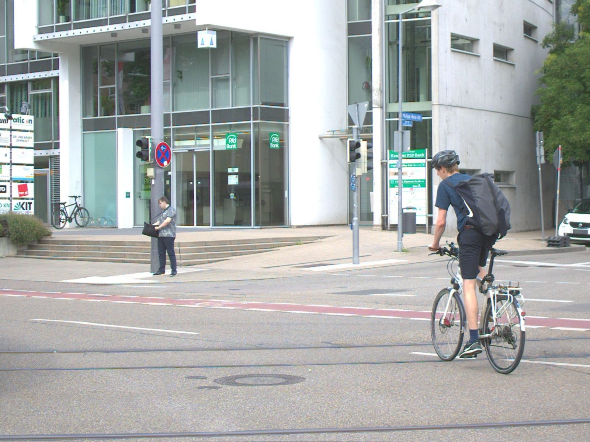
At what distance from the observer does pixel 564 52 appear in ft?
153

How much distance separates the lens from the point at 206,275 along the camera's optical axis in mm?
29157

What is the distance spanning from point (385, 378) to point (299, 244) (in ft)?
82.1

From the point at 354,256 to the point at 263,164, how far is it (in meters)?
8.41

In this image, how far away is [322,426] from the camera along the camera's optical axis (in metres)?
8.56

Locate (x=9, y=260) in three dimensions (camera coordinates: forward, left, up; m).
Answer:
(34.56, 7.82, -1.07)

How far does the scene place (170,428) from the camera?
28.3ft

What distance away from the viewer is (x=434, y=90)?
4597 centimetres

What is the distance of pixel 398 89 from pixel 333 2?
4443 millimetres

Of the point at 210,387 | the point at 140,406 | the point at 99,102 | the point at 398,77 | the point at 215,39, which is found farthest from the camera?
the point at 99,102

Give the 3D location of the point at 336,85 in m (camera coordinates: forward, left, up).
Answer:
(43.66, -1.42, 4.65)

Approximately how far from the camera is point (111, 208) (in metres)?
46.7

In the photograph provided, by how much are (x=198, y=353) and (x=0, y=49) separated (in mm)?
39736

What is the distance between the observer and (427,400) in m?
9.71

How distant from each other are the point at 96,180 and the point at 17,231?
35.2 feet

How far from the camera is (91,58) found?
1839 inches

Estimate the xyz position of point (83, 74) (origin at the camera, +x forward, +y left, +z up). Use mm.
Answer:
(46433, 7782, 5368)

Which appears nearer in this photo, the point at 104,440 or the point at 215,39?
the point at 104,440

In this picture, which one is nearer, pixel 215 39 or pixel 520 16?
pixel 215 39

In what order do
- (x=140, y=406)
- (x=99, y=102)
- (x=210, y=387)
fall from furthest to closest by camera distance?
(x=99, y=102), (x=210, y=387), (x=140, y=406)

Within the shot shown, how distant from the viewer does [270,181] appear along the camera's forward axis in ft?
136

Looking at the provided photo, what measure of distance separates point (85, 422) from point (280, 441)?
1.61m

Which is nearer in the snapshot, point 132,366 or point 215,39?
point 132,366
